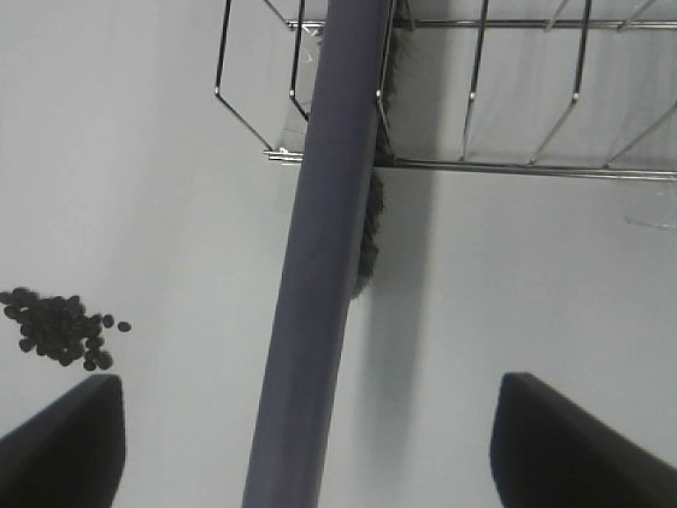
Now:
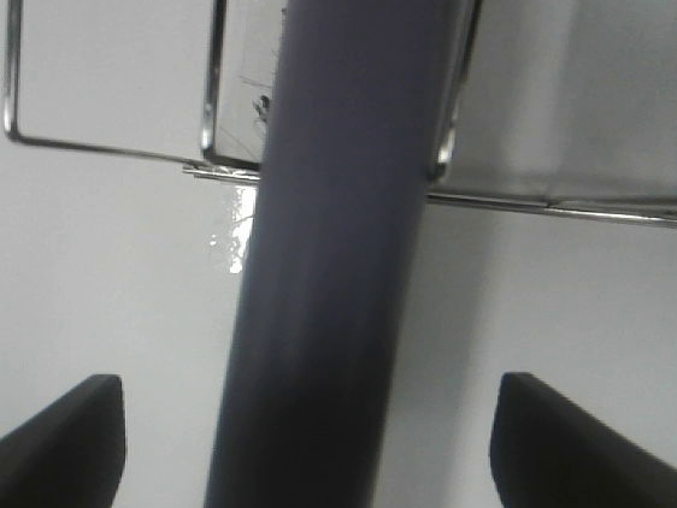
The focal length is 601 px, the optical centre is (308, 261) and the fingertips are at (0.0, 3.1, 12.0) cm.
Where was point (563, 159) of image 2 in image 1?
[470, 140]
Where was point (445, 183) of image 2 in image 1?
[403, 157]
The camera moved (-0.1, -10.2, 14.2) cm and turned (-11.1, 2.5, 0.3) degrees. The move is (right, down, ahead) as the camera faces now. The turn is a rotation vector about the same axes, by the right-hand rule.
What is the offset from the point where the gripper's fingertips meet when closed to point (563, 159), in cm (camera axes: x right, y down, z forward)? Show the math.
Match in image 1: (470, 140)
Lens distortion: small
With the camera's turn undone = (470, 140) rotated by (11.1, -2.5, -0.3) degrees = (450, 14)
Shift in y = 14 − 159 = -145 px
Pixels from centre = 14 − 261 = -247 px
Depth = (focal length × move down − pixels from centre × move ahead) ÷ shift = (601 × (-10.2) − (-247) × 14.2) ÷ (-145) = (-6130.2 − (-3507.4)) ÷ (-145) = -2622.8 ÷ (-145) = 18.1 cm
Right of the camera = (x − centre x) × depth ÷ focal length = (563 − 308) × 18.1 ÷ 601 = 7.7 cm
Down from the camera = (y − centre y) × depth ÷ focal length = (159 − 261) × 18.1 ÷ 601 = -3.1 cm
From the fingertips = (right, down, depth) − fingertips = (7.7, -3.1, 18.1) − (0.0, 3.1, 12.0) = (7.7, -6.2, 6.1) cm
Between the fingers? no
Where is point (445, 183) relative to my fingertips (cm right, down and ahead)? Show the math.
Match in image 1: (403, 157)
Lens distortion: small
With the camera's turn undone = (403, 157) rotated by (11.1, -2.5, -0.3) degrees = (380, 32)
Shift in y = 32 − 183 = -151 px
Pixels from centre = 32 − 261 = -229 px
Depth = (focal length × move down − pixels from centre × move ahead) ÷ shift = (601 × (-10.2) − (-229) × 14.2) ÷ (-151) = (-6130.2 − (-3251.8)) ÷ (-151) = -2878.4 ÷ (-151) = 19.1 cm
Right of the camera = (x − centre x) × depth ÷ focal length = (445 − 308) × 19.1 ÷ 601 = 4.4 cm
Down from the camera = (y − centre y) × depth ÷ focal length = (183 − 261) × 19.1 ÷ 601 = -2.5 cm
From the fingertips = (right, down, depth) − fingertips = (4.4, -2.5, 19.1) − (0.0, 3.1, 12.0) = (4.4, -5.6, 7.1) cm
Between the fingers? no
